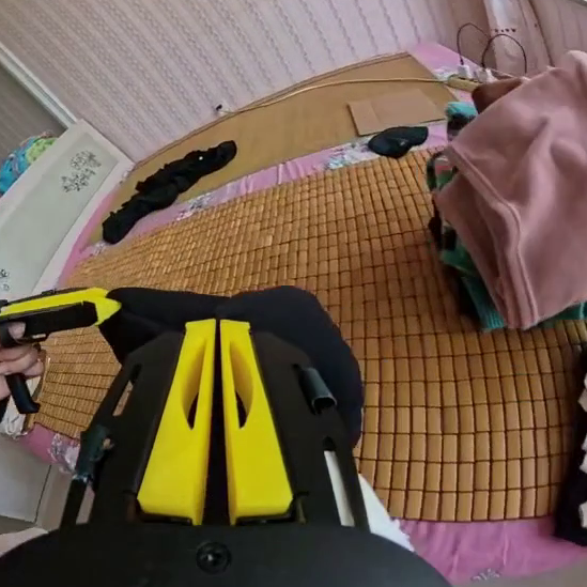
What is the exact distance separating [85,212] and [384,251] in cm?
177.0

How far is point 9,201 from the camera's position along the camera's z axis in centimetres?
109.3

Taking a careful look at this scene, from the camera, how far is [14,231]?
1.11m

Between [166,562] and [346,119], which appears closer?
[166,562]

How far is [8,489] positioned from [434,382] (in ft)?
6.72

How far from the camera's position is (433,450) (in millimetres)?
401

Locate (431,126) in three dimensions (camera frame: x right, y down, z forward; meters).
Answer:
(0.454, -0.513, 0.839)

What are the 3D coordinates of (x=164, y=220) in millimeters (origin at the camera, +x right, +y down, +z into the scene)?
(-523, -313, 1149)

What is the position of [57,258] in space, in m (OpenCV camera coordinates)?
(-1.303, -0.232, 1.327)

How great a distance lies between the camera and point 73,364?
0.84 metres

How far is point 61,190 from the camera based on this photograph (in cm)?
140.3

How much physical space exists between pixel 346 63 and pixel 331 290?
1508mm

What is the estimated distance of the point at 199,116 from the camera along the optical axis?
1.73 metres

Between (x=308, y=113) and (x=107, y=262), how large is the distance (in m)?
1.11

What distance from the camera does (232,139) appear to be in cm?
136.9

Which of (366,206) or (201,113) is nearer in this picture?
(366,206)

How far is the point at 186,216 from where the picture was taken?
109.5 centimetres

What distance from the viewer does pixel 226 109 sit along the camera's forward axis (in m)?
1.71

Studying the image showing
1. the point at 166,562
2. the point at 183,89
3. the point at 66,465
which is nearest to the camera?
the point at 166,562

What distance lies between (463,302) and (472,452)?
0.839 feet

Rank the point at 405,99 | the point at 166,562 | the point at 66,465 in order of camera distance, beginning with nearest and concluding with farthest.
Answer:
the point at 166,562 < the point at 66,465 < the point at 405,99

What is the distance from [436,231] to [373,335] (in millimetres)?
248

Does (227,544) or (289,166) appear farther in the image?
(289,166)
